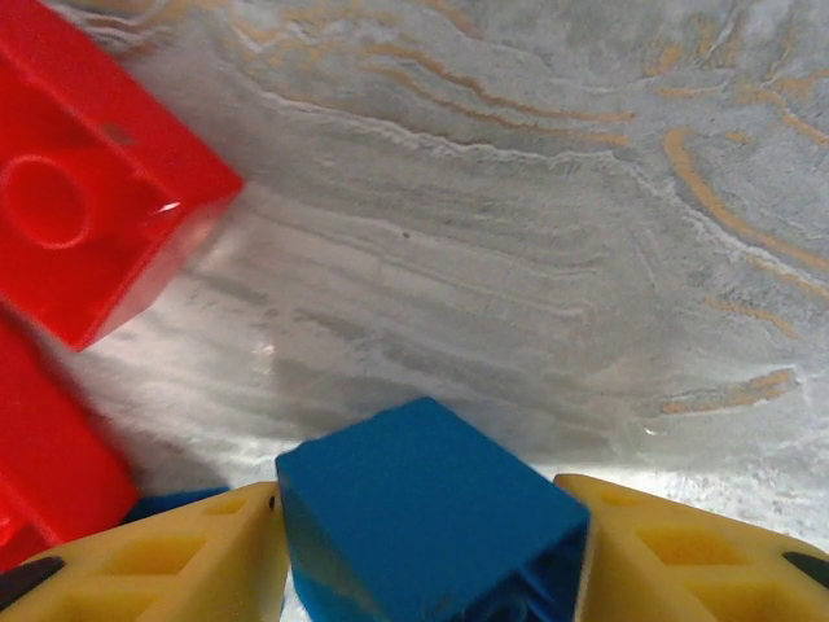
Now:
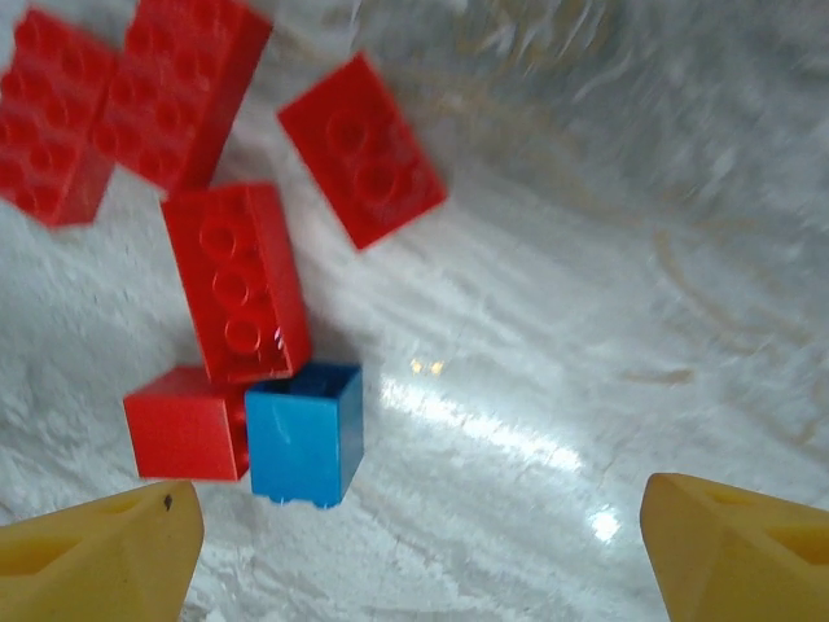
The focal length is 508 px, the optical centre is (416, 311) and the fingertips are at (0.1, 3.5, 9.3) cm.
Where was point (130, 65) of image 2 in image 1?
out of view
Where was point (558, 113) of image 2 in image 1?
out of view
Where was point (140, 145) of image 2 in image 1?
out of view
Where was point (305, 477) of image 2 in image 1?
out of view
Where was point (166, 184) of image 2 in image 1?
out of view
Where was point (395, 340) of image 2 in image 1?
[264, 436]
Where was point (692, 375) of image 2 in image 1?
[787, 379]
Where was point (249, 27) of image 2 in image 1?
out of view
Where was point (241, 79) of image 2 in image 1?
out of view
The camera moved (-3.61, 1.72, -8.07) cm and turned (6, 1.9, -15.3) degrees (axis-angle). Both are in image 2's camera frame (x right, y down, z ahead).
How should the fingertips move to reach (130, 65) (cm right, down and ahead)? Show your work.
In image 1: out of view, so can't triangulate
Estimated depth ≈ 15.5 cm
Right of the camera ≈ -8.9 cm
Down from the camera ≈ -7.6 cm
From the fingertips = (right, down, depth) − fingertips = (-8.9, -7.6, 15.5) − (0.1, 3.5, 9.3) = (-9.0, -11.1, 6.2) cm
Between the fingers? no
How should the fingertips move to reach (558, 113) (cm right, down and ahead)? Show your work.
In image 1: out of view, so can't triangulate
Estimated depth ≈ 15.8 cm
Right of the camera = (x − centre x) × depth / focal length = (558 − 416) × 15.8 / 508 = 4.4 cm
Down from the camera = (y − centre y) × depth / focal length = (113 − 311) × 15.8 / 508 = -6.2 cm
From the fingertips = (right, down, depth) − fingertips = (4.4, -6.2, 15.8) − (0.1, 3.5, 9.3) = (4.3, -9.7, 6.5) cm
Between the fingers? no
